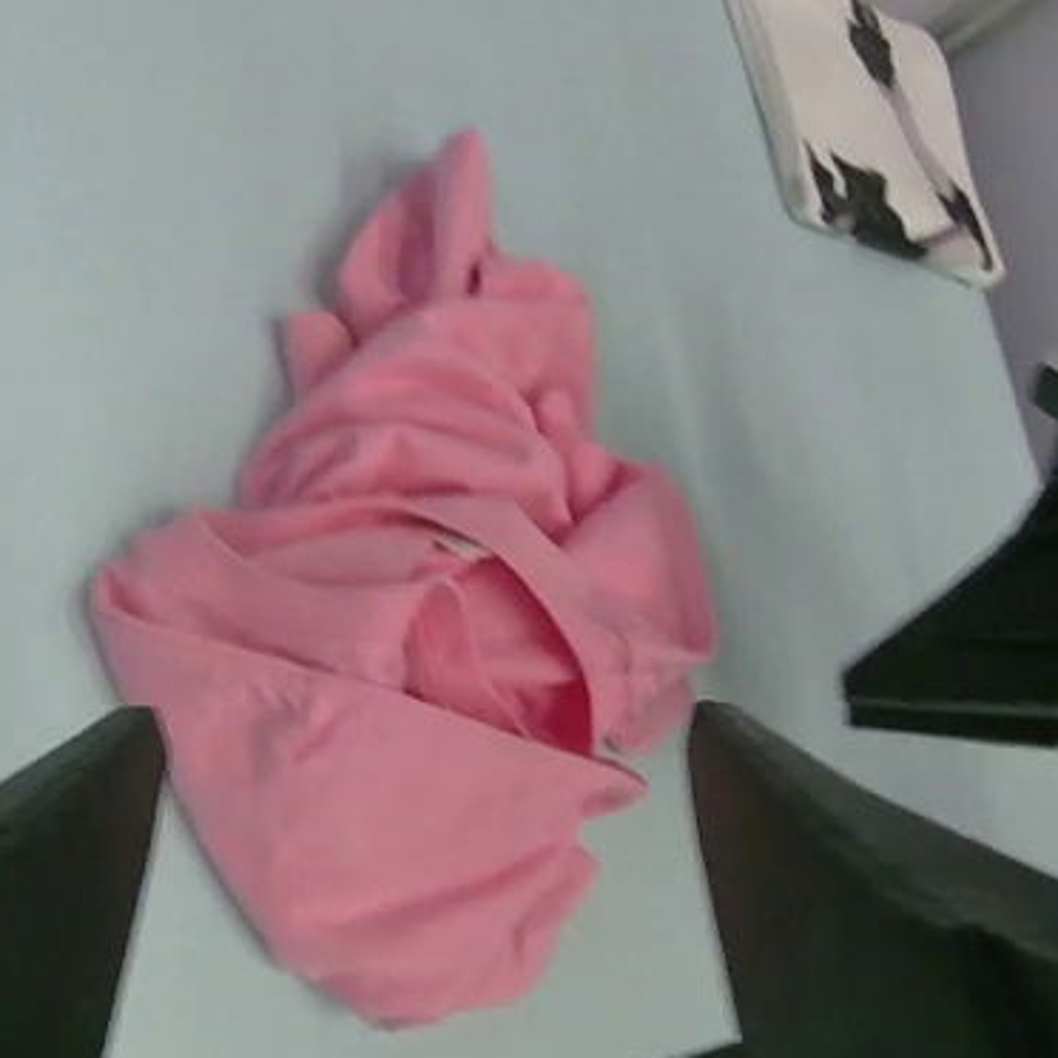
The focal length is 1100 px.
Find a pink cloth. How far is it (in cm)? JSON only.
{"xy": [388, 658], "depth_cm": 36.6}
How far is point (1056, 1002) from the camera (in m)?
0.06
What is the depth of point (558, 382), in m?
0.48
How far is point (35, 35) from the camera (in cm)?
42.0
